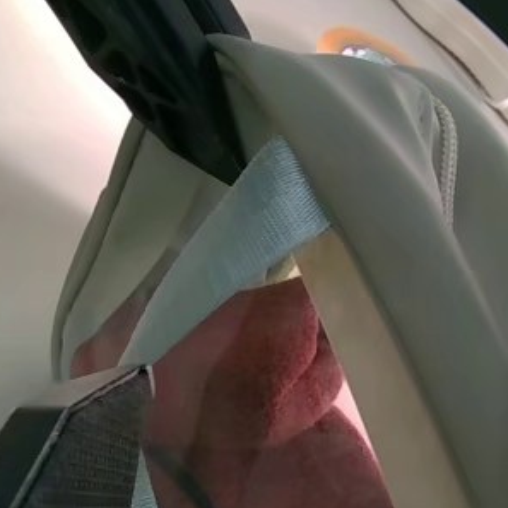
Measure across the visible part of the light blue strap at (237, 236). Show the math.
True size: about 4.2 cm
Endpoints: (137, 324), (305, 178)
Size in the image = sqrt((305 - 137)^2 + (324 - 178)^2) = 223 px
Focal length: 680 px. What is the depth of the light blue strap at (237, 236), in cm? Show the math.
Depth = focal length * true size / size in the image = 680 * 4.2 / 223 = 12.8 cm
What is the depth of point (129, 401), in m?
0.09
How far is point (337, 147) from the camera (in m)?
0.11
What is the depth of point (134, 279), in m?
0.17
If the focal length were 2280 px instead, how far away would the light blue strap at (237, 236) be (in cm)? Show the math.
Depth = focal length * true size / size in the image = 2280 * 4.2 / 223 = 42.9 cm
